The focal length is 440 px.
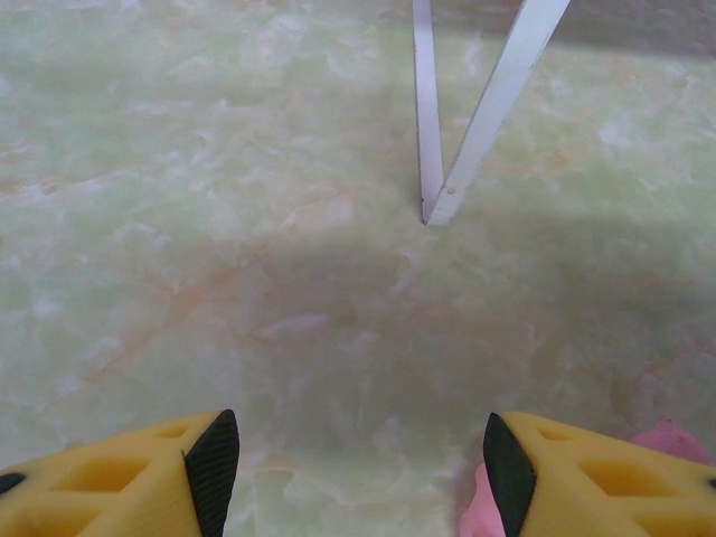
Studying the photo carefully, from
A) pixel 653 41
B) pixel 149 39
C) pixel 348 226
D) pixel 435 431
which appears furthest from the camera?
pixel 653 41

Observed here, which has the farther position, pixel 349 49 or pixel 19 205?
pixel 349 49

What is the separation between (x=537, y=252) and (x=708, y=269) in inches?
3.78

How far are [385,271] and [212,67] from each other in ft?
0.51

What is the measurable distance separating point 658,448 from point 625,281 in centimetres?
8.4

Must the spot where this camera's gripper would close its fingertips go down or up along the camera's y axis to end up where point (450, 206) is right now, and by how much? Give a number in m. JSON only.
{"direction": "up", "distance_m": 0.058}

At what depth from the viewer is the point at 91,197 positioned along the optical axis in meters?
0.21

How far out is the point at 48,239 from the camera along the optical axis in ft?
0.66

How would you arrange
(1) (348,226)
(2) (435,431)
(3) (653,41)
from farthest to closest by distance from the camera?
(3) (653,41) → (1) (348,226) → (2) (435,431)

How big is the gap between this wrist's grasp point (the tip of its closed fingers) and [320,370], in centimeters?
9.9

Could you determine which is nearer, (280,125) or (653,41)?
(280,125)

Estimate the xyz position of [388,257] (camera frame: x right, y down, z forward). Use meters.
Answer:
(0.015, -0.005, 0.215)

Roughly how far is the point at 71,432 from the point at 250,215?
0.386 ft

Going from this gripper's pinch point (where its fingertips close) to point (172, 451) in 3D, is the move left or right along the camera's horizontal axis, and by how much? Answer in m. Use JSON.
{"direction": "left", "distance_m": 0.031}

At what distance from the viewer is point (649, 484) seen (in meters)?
0.06

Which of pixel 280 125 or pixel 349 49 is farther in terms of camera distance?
pixel 349 49

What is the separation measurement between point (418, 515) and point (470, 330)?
0.267 ft

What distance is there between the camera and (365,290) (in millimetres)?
208

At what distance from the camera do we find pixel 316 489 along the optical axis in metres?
0.17

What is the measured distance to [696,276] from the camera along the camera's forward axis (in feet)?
0.76

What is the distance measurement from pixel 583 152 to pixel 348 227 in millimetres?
148

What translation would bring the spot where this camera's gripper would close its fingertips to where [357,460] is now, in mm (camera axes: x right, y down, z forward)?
(-1, 49, 84)

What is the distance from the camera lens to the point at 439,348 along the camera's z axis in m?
0.20

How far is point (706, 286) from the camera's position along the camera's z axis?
0.749 feet

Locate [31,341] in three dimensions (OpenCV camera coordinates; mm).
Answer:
(-137, 31, 183)

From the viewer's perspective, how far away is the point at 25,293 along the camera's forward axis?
0.19 metres

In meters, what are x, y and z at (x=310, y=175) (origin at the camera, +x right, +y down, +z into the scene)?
(-0.025, -0.048, 0.229)
